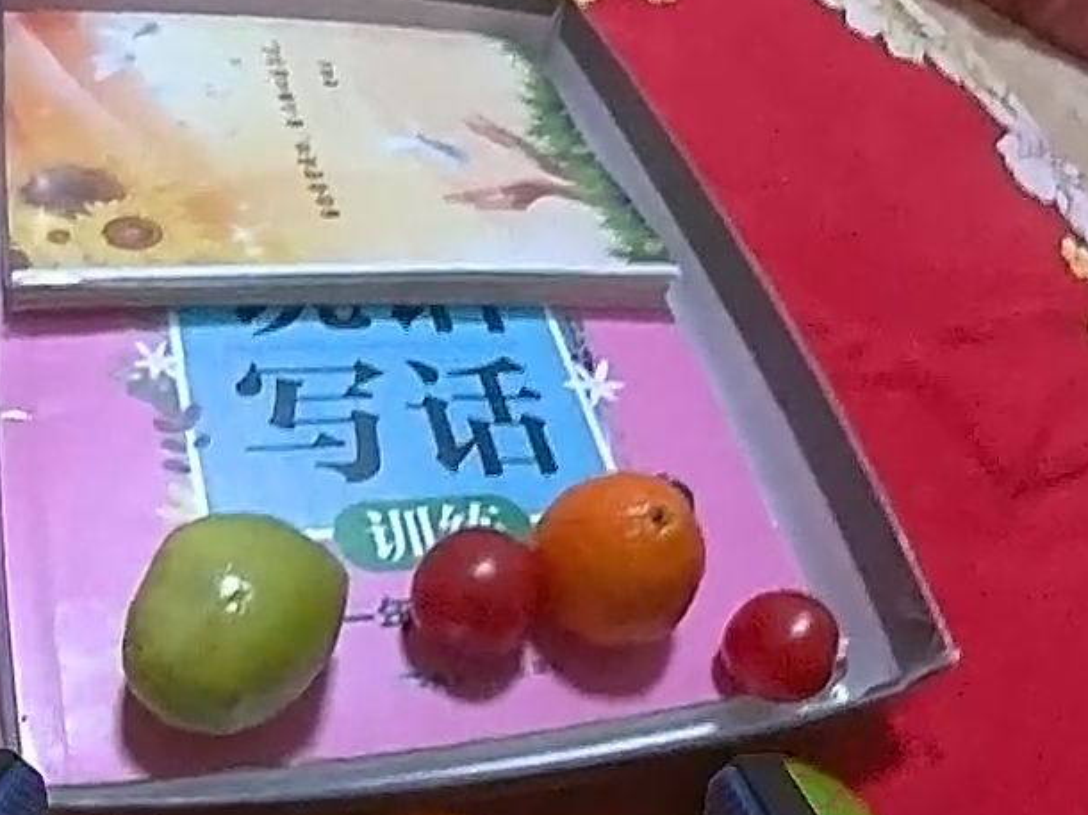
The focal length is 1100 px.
[request] Pretend the robot grabs the green pear-like fruit at pixel column 245, row 598 and brings it to the smaller tomato at pixel column 780, row 646. Does the gripper carry it left or right in the frame?
[reply] right
[request] Is the green pear-like fruit at pixel column 245, row 598 narrower than 8.6 centimetres or not?
[reply] yes
[request] As the frame is displayed, does the smaller tomato at pixel column 780, row 646 sit down or up from the grey tray at pixel column 830, row 502?
[reply] down
[request] Imagine sliding the green pear-like fruit at pixel column 245, row 598 to where the grey tray at pixel column 830, row 502 is: how far left/right, up/down and forward/back does it go, by the camera's axes? Answer in cm. Count left and up and forward as positive.
[reply] -15.3, +1.6, +9.1
